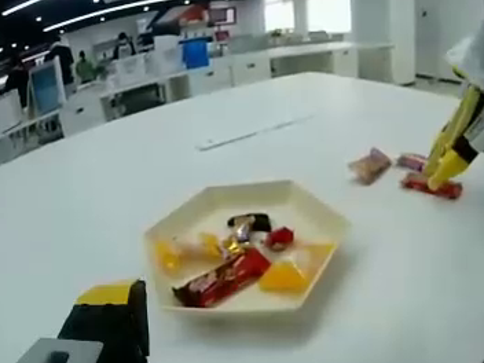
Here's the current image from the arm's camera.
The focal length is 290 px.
sensor-to-tray at (314, 212) distance: 32.6cm
sensor-to-spot at pixel (294, 88) distance: 105.0cm
sensor-to-spot at pixel (157, 130) distance: 82.2cm
sensor-to-spot at pixel (190, 62) distance: 249.3cm
sensor-to-spot at pixel (282, 25) distance: 584.0cm
sensor-to-spot at pixel (431, 22) distance: 363.6cm
straight-line distance the tray at (314, 212) to the spot at pixel (294, 88): 82.8cm
